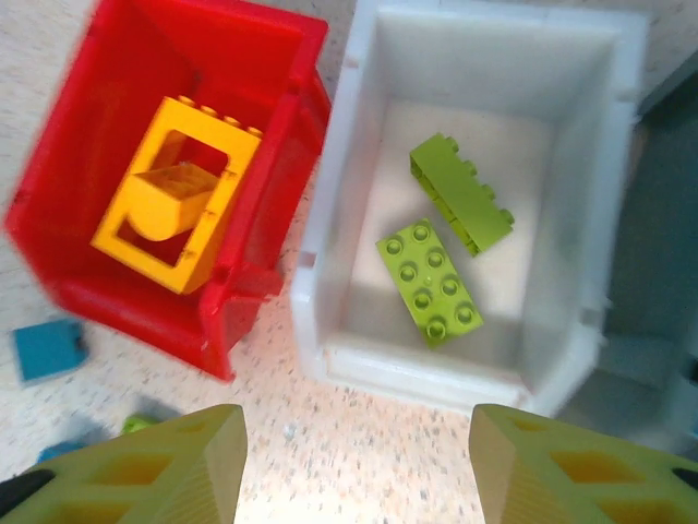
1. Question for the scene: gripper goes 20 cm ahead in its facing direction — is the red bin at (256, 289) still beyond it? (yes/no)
No.
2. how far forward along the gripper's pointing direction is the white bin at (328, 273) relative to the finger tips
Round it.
10 cm.
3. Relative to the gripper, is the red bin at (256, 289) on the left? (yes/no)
Yes.
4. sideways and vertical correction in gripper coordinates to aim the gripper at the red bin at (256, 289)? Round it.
5 cm to the left, then 3 cm down.
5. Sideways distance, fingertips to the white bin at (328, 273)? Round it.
1 cm to the left.
